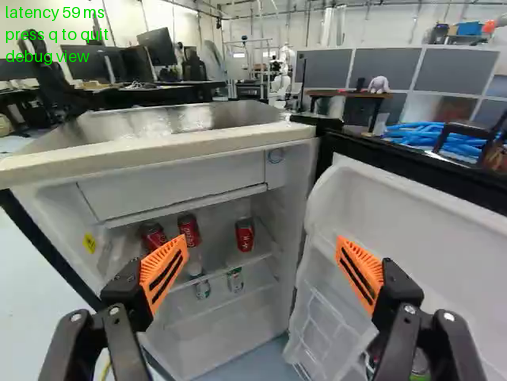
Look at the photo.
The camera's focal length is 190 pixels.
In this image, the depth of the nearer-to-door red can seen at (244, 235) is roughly 56.1 cm.
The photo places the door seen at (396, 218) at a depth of 26.4 cm.
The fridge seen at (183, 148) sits 25.4 cm from the camera.
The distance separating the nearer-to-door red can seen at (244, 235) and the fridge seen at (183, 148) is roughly 35.9 cm.
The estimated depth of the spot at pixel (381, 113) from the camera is 284.3 cm.
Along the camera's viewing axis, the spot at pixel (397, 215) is 26.2 cm out.
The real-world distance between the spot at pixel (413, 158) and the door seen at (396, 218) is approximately 8.7 cm.
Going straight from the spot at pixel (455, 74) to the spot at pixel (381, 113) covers 91.1 cm.
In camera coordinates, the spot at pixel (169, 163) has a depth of 26.1 cm.
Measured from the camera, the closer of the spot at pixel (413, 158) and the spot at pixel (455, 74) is the spot at pixel (413, 158).
